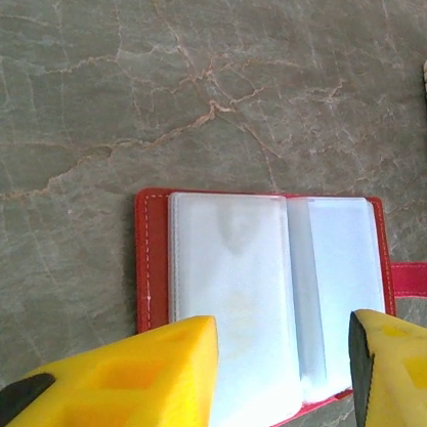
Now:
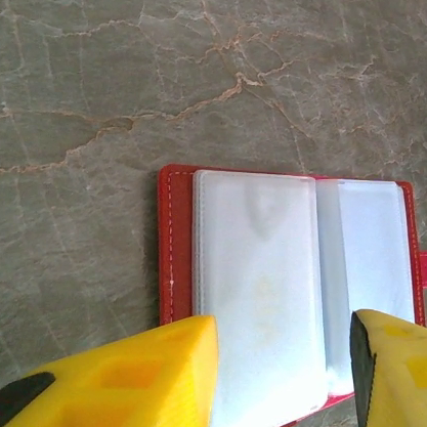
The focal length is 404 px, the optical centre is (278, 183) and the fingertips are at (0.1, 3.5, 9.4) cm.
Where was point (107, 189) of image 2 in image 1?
[87, 213]
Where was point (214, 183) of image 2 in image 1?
[188, 205]
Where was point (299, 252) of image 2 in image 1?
[271, 266]
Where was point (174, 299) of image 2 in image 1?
[151, 314]
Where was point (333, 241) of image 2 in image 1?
[304, 255]
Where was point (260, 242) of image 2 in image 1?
[233, 258]
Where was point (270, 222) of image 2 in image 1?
[243, 240]
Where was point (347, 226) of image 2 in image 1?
[318, 241]
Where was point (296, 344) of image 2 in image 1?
[270, 354]
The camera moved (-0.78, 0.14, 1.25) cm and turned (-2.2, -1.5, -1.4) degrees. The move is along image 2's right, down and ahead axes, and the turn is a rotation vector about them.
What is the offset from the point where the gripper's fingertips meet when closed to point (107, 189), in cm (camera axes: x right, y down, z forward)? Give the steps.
Same point in image 1: (87, 213)
Lens distortion: small
Without the rotation = (87, 213) rotated by (2.2, 1.5, 1.4) degrees = (100, 193)
Disparity in x = 100 - 107 = -7 px, too small to triangulate
Depth ≈ 13.2 cm
Right of the camera = (x - centre x) · depth / focal length = (107 - 278) · 13.2 / 404 = -5.6 cm
Down from the camera = (y - centre y) · depth / focal length = (189 - 183) · 13.2 / 404 = 0.2 cm
Offset = (right, down, depth) - fingertips = (-5.6, 0.2, 13.2) - (0.1, 3.5, 9.4) = (-5.7, -3.3, 3.8) cm
Is that point where the fingertips would close? no
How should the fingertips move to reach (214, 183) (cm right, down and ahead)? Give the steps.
Same point in image 1: (188, 205)
Lens distortion: small
Without the rotation = (188, 205) rotated by (2.2, 1.5, 1.4) degrees = (199, 187)
Disparity in x = 199 - 214 = -15 px
Pixels from centre = 199 - 278 = -79 px
Depth = (focal length · move right - pixels from centre · move ahead) / disparity = (404 · (-0.78) - (-79) · 1.25) / (-15) = (-315.12 - (-98.75)) / (-15) = -216.37 / (-15) = 14.4 cm
Right of the camera = (x - centre x) · depth / focal length = (214 - 278) · 14.4 / 404 = -2.3 cm
Down from the camera = (y - centre y) · depth / focal length = (183 - 183) · 14.4 / 404 = 0.0 cm
Offset = (right, down, depth) - fingertips = (-2.3, 0.0, 14.4) - (0.1, 3.5, 9.4) = (-2.4, -3.5, 5.0) cm
Is that point where the fingertips would close? no
